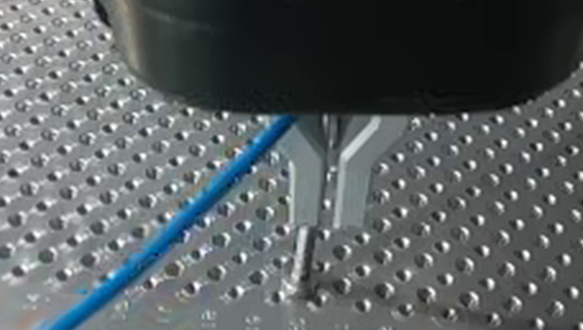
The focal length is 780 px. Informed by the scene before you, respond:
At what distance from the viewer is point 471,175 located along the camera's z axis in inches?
16.74

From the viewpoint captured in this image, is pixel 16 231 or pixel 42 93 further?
pixel 42 93

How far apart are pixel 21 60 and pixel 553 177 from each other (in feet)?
1.024

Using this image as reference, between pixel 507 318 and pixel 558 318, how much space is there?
24 millimetres

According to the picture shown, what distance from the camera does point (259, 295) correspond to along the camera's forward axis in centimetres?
35.9

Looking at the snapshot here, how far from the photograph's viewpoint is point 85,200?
0.388m

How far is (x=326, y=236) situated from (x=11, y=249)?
15.2 cm

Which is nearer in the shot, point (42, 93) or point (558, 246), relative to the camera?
point (558, 246)

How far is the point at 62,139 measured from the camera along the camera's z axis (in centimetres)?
41.7

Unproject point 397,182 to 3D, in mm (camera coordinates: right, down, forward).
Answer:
(57, 10, 419)

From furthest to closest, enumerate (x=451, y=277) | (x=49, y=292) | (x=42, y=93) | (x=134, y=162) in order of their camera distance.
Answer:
(x=42, y=93) > (x=134, y=162) > (x=451, y=277) > (x=49, y=292)

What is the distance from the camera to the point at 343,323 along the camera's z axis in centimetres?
35.3

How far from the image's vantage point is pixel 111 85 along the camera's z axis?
17.71 inches

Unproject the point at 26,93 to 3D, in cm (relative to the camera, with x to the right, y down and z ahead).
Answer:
(-15.0, -4.1, 43.8)

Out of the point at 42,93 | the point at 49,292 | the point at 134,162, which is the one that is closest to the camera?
the point at 49,292

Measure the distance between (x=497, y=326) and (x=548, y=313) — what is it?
0.027m

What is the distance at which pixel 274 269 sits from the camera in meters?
0.370

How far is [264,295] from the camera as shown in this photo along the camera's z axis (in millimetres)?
359

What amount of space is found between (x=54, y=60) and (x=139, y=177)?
110 millimetres

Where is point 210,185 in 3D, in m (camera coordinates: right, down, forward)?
(-0.041, 0.010, 0.394)

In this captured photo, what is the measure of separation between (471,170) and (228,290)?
6.12 inches

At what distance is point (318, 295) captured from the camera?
0.362m

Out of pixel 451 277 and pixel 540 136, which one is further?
pixel 540 136
